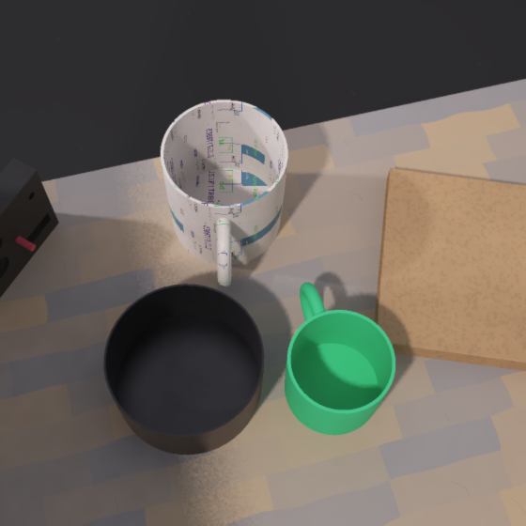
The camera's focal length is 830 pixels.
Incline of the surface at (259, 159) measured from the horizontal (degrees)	89
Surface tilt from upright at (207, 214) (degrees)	0
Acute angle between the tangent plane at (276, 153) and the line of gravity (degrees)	1
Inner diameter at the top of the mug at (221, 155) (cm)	9.1
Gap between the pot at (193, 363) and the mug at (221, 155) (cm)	0.9
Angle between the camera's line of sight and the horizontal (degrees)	65
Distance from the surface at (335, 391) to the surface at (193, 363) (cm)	11.3
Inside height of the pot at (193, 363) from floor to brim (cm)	5.7
